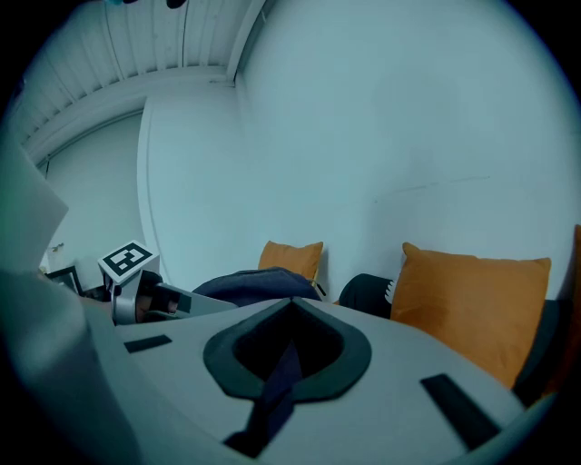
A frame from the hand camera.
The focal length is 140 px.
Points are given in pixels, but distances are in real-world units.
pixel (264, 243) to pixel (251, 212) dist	307 mm
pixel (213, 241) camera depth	1063 mm
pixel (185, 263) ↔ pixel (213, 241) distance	313 mm
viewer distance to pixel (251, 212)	1199 mm
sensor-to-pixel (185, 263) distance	962 mm
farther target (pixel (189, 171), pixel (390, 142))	pixel (189, 171)
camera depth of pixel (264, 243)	1242 mm
